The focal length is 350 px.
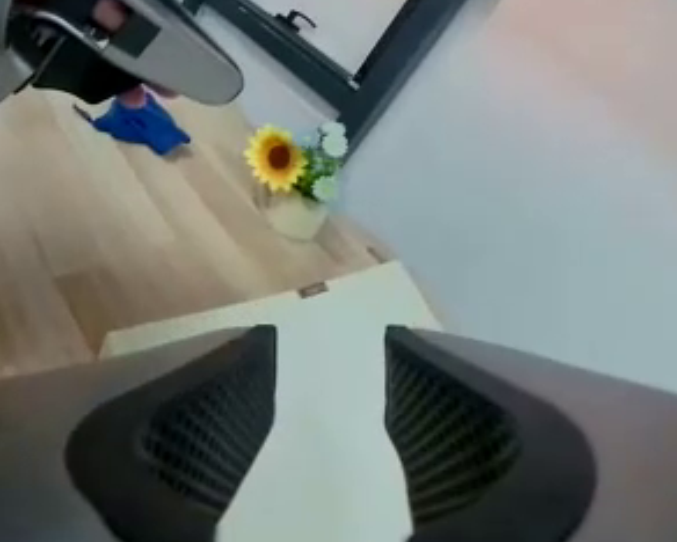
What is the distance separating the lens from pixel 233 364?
3.77 inches

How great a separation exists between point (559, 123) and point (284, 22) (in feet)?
3.07

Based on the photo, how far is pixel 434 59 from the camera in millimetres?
830

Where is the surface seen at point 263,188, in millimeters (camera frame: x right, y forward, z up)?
(-124, 554, 131)

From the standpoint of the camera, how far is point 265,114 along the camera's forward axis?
3.630 ft

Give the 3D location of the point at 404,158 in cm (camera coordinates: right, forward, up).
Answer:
(19.7, 97.4, 32.1)

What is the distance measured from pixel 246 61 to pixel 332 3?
15.07 inches

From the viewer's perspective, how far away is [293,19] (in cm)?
96.4

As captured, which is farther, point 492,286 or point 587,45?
point 492,286

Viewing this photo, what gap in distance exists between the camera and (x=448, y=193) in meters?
0.95

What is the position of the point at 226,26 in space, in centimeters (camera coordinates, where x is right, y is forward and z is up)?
(-43.9, 105.7, 89.9)

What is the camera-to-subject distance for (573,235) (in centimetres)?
83.9

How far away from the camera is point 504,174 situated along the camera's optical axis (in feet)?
2.85

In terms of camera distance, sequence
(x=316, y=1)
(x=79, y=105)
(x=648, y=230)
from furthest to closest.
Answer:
(x=316, y=1) → (x=648, y=230) → (x=79, y=105)

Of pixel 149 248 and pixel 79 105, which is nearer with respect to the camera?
pixel 149 248

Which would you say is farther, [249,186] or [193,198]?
[249,186]

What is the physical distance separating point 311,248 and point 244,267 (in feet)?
0.48

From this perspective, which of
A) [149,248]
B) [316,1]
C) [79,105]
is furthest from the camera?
[316,1]

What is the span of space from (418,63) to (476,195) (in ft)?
1.34

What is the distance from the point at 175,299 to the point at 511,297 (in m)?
0.90

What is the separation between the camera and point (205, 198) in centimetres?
49.4

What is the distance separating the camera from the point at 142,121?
45.5 centimetres

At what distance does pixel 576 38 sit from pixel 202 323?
101.4 cm
